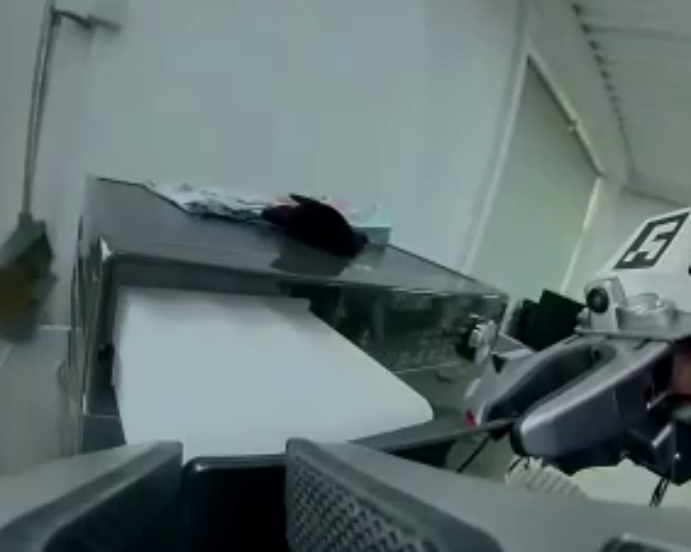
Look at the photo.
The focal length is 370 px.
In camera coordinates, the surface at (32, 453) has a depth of 26.1in.
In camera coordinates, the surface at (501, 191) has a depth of 104.7in.
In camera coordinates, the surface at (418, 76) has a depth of 59.0in.
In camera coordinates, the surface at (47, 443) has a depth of 26.9in.
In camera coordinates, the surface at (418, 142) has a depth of 64.2in.
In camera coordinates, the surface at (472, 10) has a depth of 65.0in.
